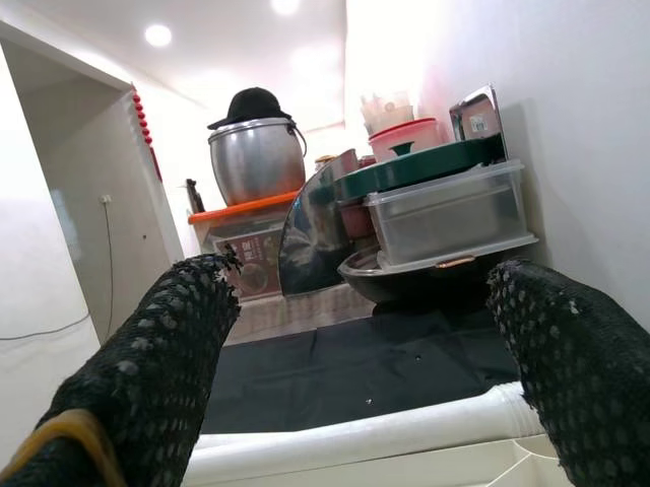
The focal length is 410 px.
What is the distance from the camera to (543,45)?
576mm

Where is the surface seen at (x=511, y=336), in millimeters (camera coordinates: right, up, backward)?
(41, -21, -91)

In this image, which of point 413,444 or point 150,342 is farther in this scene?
point 413,444

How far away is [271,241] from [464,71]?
0.630 metres

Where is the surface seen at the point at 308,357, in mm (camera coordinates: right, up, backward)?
(-31, -189, -666)

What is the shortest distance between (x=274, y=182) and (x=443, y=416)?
3.088 ft

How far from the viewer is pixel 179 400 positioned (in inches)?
2.65

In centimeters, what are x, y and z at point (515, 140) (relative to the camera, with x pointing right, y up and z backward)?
(33.0, 17.7, -72.1)

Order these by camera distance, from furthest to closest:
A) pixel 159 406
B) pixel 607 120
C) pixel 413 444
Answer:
pixel 607 120, pixel 413 444, pixel 159 406

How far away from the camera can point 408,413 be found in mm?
340

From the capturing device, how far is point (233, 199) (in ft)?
3.959

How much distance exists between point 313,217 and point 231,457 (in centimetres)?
82.0

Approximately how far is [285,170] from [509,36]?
685 millimetres

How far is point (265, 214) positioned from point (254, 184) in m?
0.104

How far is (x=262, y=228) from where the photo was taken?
3.739 ft

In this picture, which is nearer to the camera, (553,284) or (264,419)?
(553,284)

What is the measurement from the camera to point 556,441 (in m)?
0.077

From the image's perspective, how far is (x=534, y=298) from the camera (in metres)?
0.081

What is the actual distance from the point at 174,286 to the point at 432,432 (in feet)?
0.968

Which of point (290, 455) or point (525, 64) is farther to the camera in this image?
point (525, 64)

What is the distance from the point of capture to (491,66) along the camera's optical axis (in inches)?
29.94

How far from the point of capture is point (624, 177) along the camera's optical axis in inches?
18.70

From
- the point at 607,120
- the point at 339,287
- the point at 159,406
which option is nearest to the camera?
the point at 159,406
